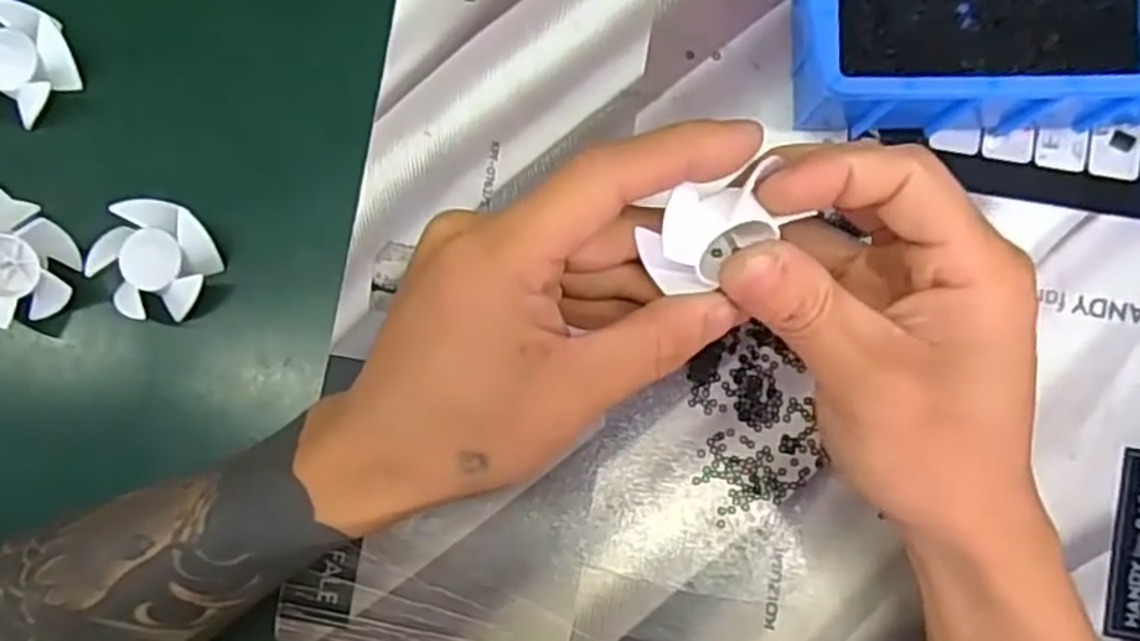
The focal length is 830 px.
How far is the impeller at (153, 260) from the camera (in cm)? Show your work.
Edge pixels: (84, 265), (224, 265)
True size ≈ 5.5 cm
Apparent size = 224 - 84 = 140 px
Distance from the camera = focal length * true size / apparent size = 830 * 5.5 / 140 = 32.6 cm
